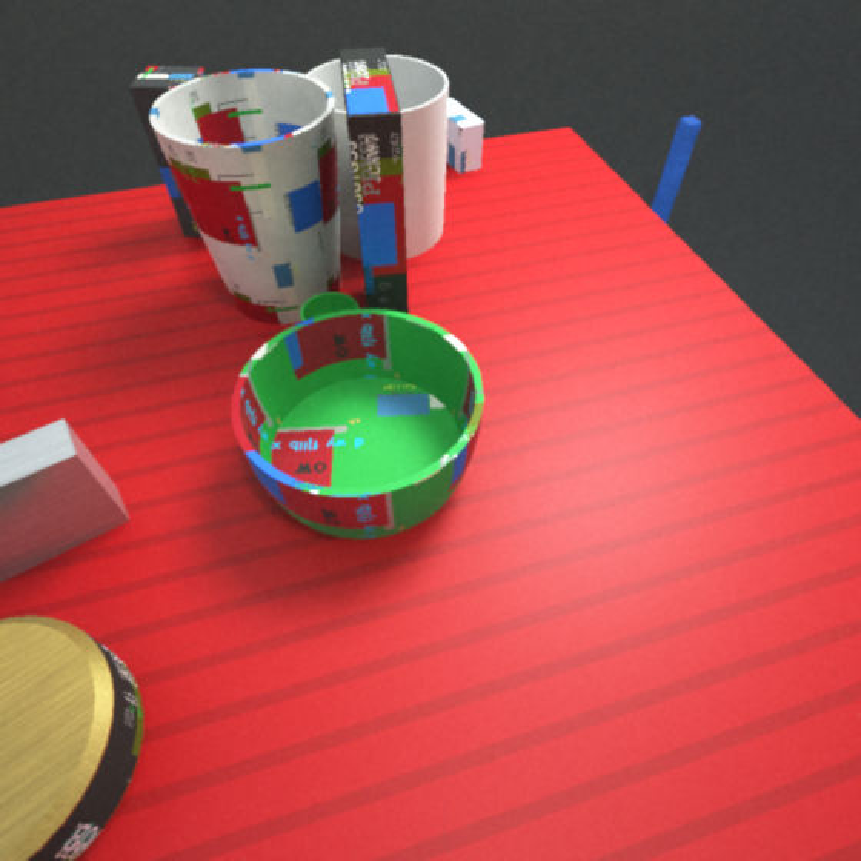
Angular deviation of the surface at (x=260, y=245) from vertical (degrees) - 6°
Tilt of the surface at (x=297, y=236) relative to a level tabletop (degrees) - 84°
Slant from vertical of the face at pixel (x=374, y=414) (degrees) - 90°
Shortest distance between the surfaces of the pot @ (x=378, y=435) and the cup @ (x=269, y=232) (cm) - 5.0 cm
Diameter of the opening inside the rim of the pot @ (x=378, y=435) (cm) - 10.6 cm
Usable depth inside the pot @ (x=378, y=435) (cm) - 4.2 cm
